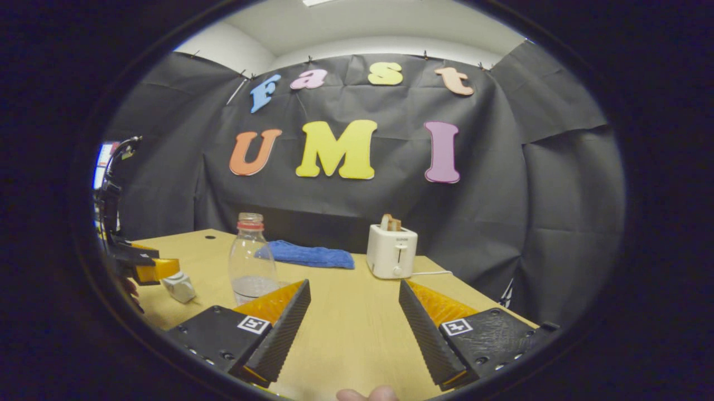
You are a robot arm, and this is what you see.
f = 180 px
Q: Out of pixel (415, 274) and pixel (374, 156), which is closer in?
A: pixel (415, 274)
Q: Hey, which is nearer the camera, pixel (340, 345) or pixel (495, 293)?
A: pixel (340, 345)
Q: Is it the case that pixel (414, 314) lies farther from the camera than pixel (470, 244)? Reply YES or NO.
A: NO
Q: I want to know how far pixel (405, 120) is from the camera. In mm, please.
A: 729
Q: Roughly how far is pixel (340, 345) from pixel (470, 244) in the actual scene? In mm, please.
A: 731
